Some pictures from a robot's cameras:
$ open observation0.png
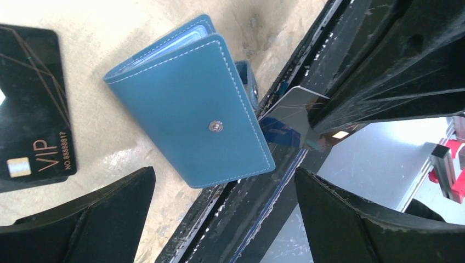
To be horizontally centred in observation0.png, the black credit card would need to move right.
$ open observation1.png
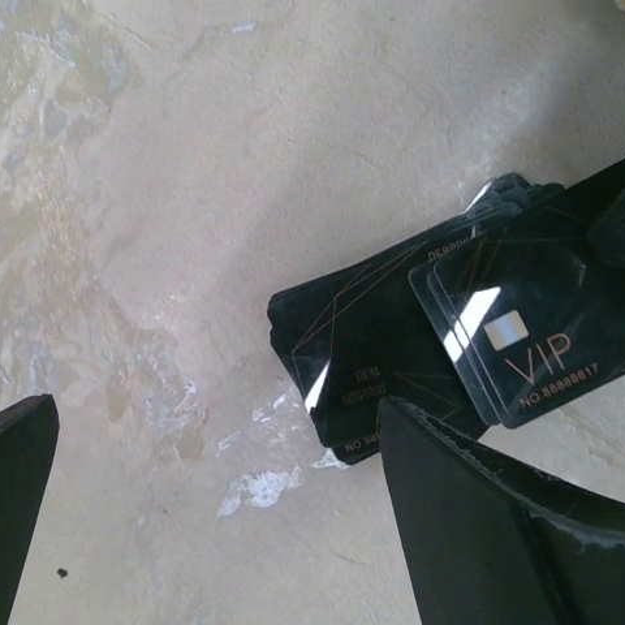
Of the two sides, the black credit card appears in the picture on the right.
